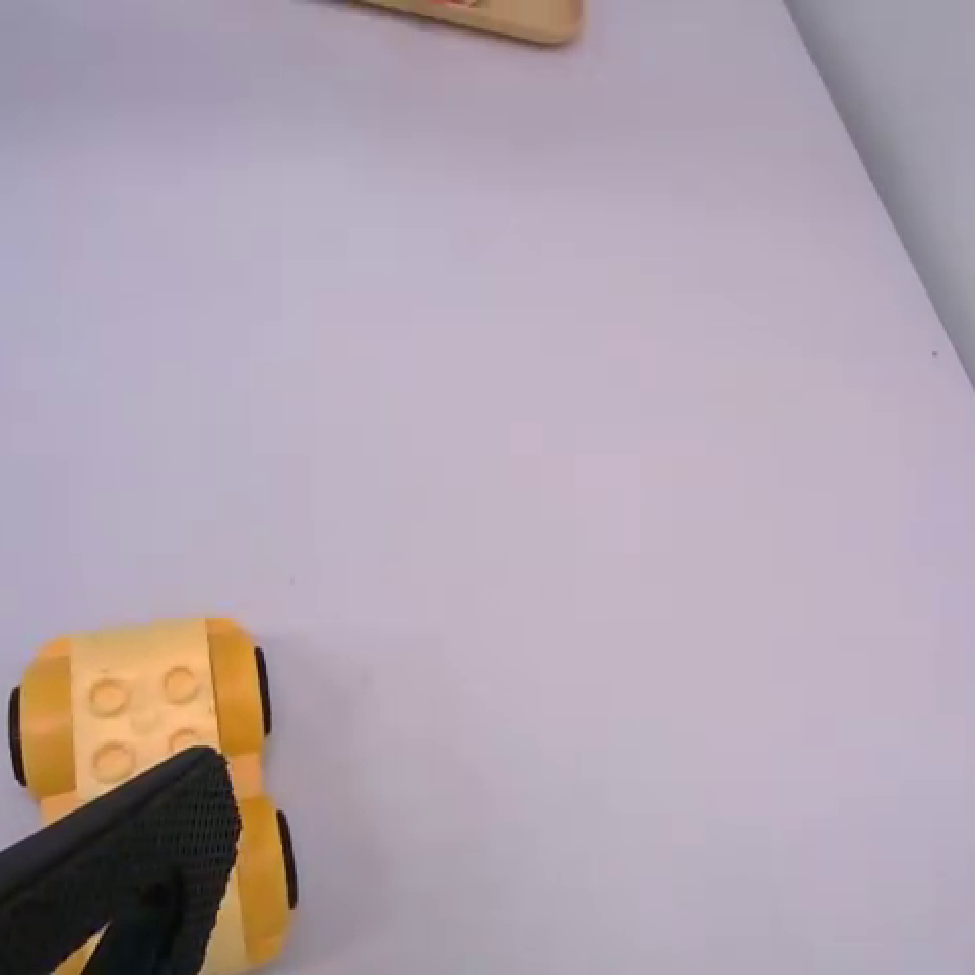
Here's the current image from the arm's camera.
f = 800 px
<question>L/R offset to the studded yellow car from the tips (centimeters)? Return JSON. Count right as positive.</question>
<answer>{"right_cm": -12.6}</answer>
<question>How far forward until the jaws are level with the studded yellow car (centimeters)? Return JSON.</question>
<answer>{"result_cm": 8.4}</answer>
